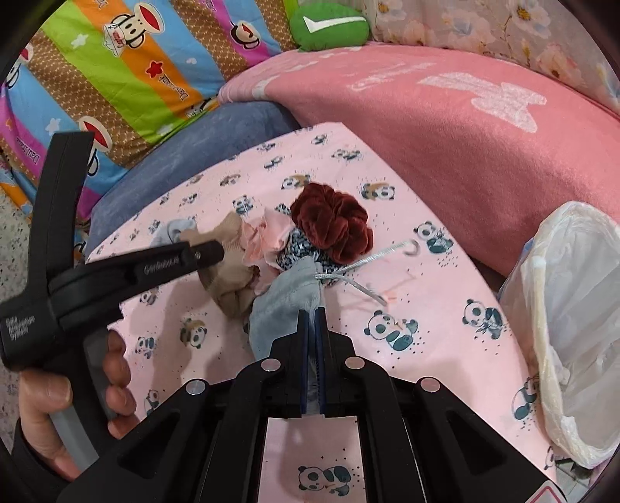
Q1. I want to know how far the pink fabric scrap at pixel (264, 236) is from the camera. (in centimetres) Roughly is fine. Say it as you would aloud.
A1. nineteen centimetres

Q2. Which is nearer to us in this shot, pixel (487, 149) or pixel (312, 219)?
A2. pixel (312, 219)

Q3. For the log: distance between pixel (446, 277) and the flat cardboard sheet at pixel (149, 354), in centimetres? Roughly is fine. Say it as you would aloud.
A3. not in the image

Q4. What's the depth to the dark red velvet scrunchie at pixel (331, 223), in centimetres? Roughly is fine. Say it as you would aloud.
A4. sixteen centimetres

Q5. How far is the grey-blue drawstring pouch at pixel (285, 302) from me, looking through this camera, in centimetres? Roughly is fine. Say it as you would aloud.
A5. fourteen centimetres

